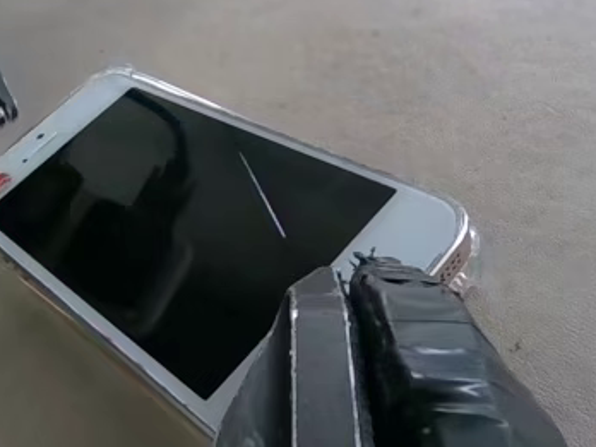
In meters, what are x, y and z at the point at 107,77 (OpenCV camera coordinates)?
(-0.052, -0.040, 0.185)

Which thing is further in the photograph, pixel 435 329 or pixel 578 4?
pixel 578 4

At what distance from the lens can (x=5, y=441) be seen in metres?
0.129

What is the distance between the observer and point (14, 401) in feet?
0.444

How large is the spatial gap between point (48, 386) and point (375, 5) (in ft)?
0.445

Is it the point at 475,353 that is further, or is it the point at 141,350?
the point at 141,350

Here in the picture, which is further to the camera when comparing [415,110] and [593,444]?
[415,110]

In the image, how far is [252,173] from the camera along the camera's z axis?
147 mm

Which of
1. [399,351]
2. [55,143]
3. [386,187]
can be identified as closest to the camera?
[399,351]

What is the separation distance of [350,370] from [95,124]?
127 millimetres

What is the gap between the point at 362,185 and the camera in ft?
0.445

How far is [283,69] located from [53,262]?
8.3 cm

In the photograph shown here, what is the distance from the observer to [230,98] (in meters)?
0.185

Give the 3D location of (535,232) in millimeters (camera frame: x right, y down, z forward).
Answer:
(47, 2, 135)

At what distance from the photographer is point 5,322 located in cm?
15.2

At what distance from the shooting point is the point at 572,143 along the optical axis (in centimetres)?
14.7

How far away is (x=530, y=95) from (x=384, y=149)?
0.119 ft

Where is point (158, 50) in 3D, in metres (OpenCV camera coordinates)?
(-0.043, -0.053, 0.207)

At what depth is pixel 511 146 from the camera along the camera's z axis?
0.150 metres

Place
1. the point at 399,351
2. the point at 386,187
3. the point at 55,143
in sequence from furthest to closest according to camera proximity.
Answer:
the point at 55,143 → the point at 386,187 → the point at 399,351

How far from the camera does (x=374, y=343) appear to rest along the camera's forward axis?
0.072 metres

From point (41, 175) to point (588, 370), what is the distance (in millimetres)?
129

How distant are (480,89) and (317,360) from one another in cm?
11.5
